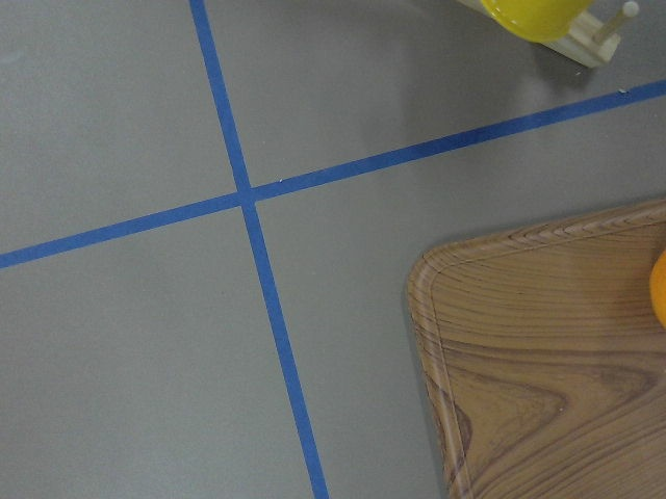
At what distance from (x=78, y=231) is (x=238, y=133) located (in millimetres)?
135

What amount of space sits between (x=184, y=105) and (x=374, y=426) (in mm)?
261

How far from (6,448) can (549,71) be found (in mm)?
471

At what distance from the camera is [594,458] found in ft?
1.025

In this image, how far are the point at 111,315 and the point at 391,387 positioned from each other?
0.673ft

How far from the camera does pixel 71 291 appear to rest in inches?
13.67

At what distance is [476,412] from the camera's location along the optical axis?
1.043ft

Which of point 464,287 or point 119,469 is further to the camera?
point 119,469

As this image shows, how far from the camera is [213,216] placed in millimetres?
340

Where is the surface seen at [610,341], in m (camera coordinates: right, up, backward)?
(0.179, -0.058, -0.312)

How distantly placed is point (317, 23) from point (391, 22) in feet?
0.166

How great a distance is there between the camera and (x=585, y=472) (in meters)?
0.313

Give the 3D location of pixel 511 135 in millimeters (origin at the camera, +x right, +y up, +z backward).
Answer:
(121, 79, -328)

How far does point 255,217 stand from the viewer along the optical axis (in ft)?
1.111

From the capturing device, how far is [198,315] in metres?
0.342

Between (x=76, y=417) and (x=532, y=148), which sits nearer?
(x=532, y=148)

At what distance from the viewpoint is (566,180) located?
1.069 feet

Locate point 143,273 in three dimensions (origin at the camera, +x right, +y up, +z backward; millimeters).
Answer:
(-135, -16, -344)

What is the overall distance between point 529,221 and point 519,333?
0.247 feet

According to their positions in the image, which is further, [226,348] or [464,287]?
[226,348]

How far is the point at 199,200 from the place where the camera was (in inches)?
13.41
